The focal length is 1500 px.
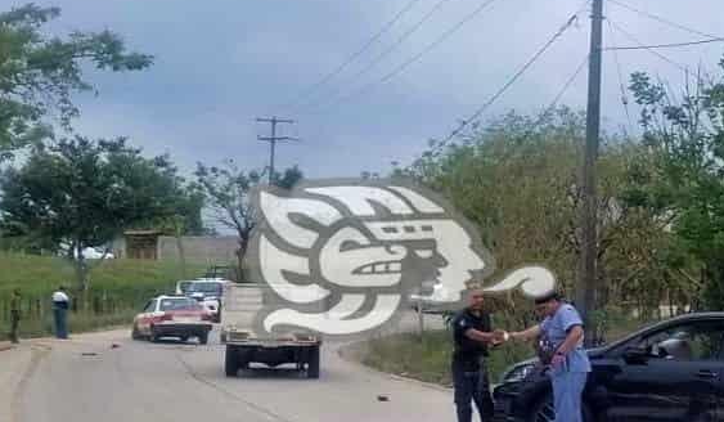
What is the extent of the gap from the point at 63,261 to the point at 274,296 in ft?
169

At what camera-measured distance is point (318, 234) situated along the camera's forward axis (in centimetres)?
3152

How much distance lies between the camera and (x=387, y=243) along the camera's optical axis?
30991 millimetres

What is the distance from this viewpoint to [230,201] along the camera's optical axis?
72.9m

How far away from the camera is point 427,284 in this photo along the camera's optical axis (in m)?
32.1

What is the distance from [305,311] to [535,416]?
15.4 meters

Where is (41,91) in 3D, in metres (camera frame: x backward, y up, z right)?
(-26.14, 2.05, -5.52)

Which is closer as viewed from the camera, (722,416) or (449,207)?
(722,416)

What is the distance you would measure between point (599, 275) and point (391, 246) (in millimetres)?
4832

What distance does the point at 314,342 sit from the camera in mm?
27876

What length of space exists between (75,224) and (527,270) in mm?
40115

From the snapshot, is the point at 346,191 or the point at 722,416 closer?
the point at 722,416

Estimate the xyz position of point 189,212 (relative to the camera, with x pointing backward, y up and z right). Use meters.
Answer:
(-74.91, -0.11, -8.55)

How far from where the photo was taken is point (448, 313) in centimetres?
3206

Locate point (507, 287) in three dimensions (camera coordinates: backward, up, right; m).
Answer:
(-25.07, -1.28, 2.44)

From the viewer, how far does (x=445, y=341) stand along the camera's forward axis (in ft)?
104

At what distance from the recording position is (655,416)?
44.5ft

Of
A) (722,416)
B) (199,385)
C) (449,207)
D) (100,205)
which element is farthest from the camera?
(100,205)

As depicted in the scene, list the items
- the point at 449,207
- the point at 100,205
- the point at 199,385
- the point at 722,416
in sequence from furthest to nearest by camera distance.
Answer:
the point at 100,205
the point at 449,207
the point at 199,385
the point at 722,416

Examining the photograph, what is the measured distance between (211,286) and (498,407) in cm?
3721

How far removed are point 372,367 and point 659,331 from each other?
1815 cm

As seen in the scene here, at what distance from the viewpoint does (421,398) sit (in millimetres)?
22749
